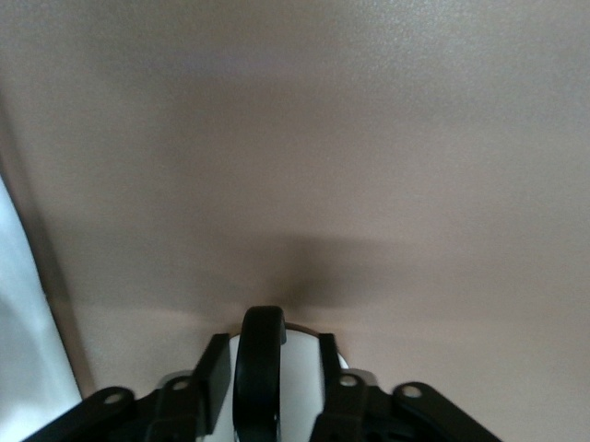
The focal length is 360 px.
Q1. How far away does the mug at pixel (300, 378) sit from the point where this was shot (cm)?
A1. 16.7 cm

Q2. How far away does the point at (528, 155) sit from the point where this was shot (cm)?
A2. 14.7 cm

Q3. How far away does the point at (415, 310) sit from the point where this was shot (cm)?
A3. 18.8 cm

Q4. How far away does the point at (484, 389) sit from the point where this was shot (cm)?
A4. 21.8 cm

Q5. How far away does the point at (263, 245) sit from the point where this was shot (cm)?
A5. 16.9 cm

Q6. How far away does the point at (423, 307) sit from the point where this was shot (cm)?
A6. 18.7 cm

